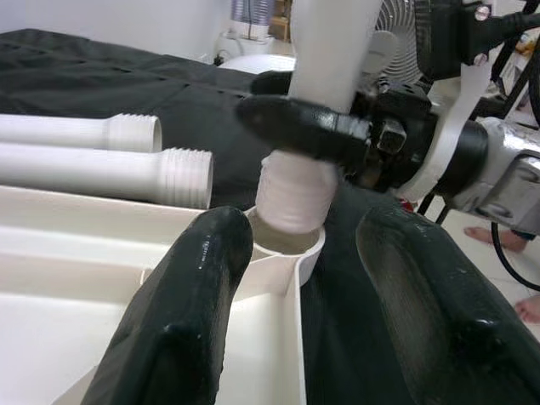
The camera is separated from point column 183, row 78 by 55 cm.
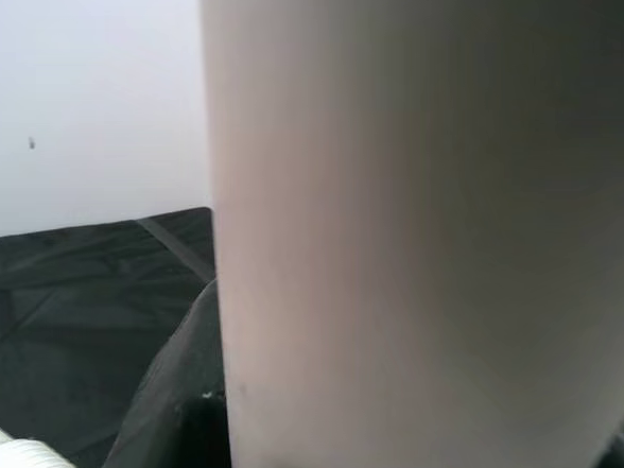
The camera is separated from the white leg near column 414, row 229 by 5 cm.
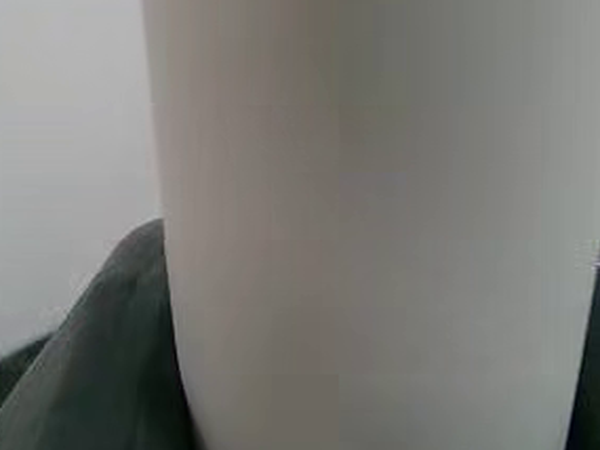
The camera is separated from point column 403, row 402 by 6 cm.
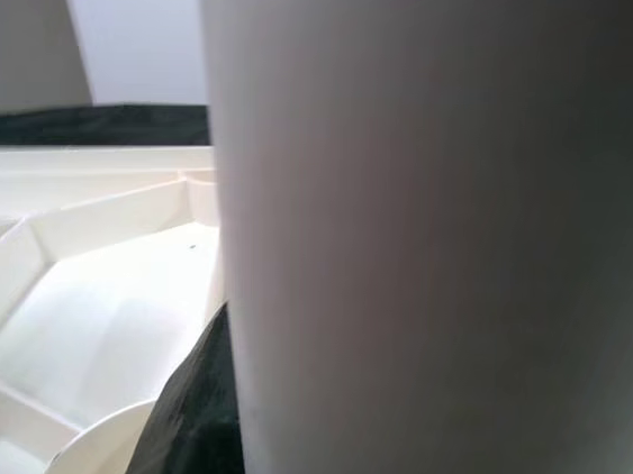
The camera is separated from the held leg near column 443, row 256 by 5 cm.
